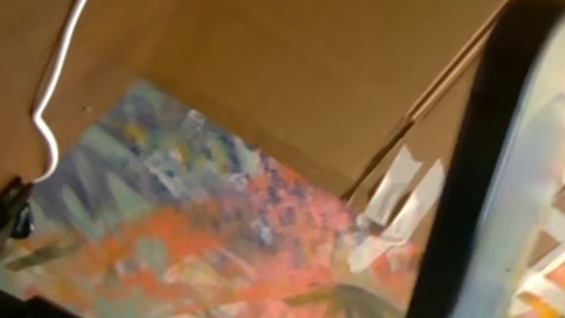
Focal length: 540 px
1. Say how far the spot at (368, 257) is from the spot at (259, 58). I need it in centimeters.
49.3
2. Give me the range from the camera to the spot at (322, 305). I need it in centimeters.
123.5
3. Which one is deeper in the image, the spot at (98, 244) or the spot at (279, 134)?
spot at (98, 244)
